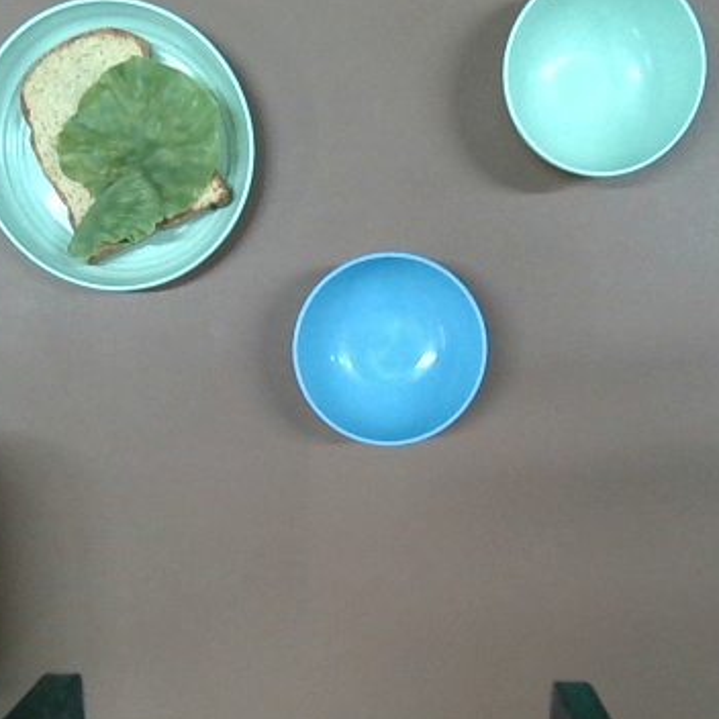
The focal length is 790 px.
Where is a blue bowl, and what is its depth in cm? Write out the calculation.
Location: (391, 336)
Edges: (293, 348), (487, 348)
Apparent size = 487 - 293 = 194 px
True size ≈ 13.8 cm
Distance = focal length × true size / apparent size = 790 × 13.8 / 194 = 56.2 cm
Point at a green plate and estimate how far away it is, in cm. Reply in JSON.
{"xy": [27, 211], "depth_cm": 56.8}
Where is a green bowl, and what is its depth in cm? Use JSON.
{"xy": [603, 60], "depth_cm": 56.2}
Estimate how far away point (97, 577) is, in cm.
63.4
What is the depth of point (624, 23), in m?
0.546
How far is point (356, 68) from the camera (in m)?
0.568
